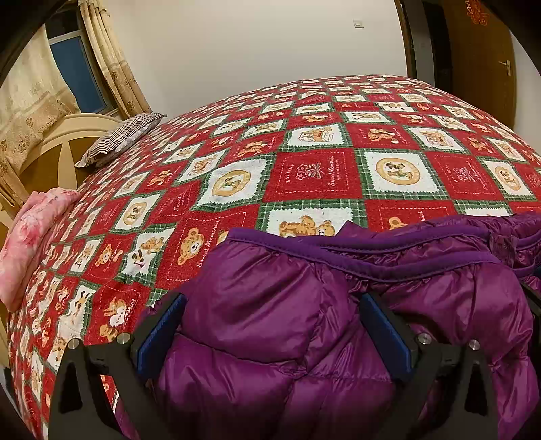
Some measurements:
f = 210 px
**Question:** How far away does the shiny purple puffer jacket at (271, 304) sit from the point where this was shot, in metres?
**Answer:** 0.09 m

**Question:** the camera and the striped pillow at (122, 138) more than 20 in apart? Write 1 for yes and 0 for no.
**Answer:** 1

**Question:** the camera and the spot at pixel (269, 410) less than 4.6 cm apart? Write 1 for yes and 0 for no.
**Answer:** 0

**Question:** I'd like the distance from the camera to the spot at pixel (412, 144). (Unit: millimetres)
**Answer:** 215 mm

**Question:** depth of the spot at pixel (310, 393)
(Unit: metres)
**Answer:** 0.07 m

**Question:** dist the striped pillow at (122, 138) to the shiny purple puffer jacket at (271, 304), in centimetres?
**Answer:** 127 cm

